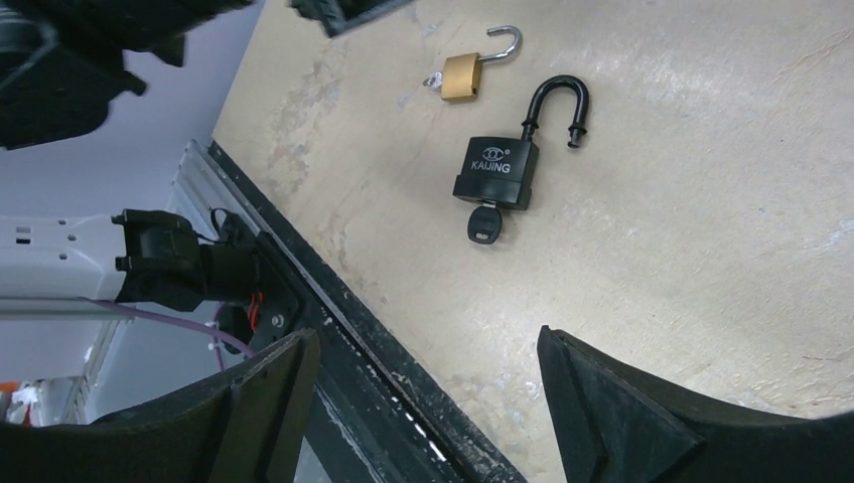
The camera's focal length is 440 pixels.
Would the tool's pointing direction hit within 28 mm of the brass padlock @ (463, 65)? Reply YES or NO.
NO

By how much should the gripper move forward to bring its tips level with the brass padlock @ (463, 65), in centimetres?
About 27.4 cm

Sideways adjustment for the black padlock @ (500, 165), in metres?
0.049 m to the right

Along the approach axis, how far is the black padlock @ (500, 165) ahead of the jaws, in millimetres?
About 175 mm

